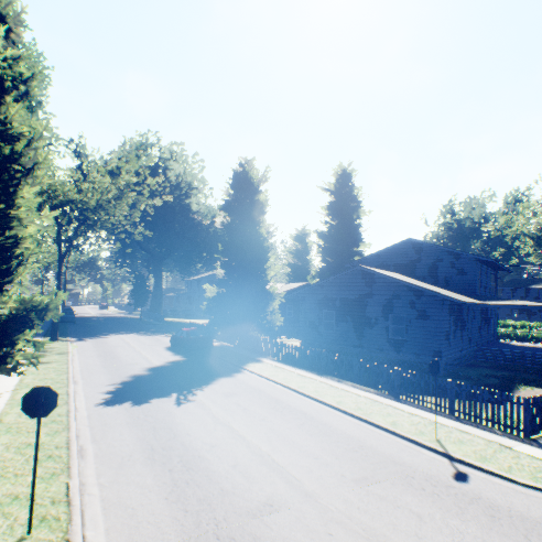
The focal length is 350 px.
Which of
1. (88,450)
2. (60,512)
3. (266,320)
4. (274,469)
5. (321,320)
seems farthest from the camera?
(266,320)

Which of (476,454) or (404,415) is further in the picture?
(404,415)

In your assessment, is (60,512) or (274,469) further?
(274,469)

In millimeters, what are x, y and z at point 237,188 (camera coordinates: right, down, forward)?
(-2840, -6818, 29337)

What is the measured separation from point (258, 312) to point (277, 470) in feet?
62.0

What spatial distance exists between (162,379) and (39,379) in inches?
210

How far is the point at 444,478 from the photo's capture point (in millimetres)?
8396

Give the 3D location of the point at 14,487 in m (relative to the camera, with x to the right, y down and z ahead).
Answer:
(-5.11, 4.32, 6.87)

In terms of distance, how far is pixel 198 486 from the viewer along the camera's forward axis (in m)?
7.47

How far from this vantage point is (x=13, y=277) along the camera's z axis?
11588 mm

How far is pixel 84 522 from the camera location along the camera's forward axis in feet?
20.0

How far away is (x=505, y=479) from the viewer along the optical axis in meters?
8.44

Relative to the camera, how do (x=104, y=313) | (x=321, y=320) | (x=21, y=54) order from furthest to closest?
(x=104, y=313) → (x=321, y=320) → (x=21, y=54)

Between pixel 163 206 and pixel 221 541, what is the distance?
49929mm

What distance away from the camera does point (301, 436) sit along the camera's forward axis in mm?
10524

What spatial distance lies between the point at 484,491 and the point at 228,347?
73.4ft

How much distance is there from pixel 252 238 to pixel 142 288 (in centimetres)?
3109

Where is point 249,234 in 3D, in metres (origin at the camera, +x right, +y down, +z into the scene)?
(-1.75, -2.91, 27.99)

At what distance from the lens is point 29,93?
14570mm

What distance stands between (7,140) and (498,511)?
18.6 meters

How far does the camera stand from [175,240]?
54239 millimetres

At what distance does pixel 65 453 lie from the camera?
845cm

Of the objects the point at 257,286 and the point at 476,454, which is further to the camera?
the point at 257,286
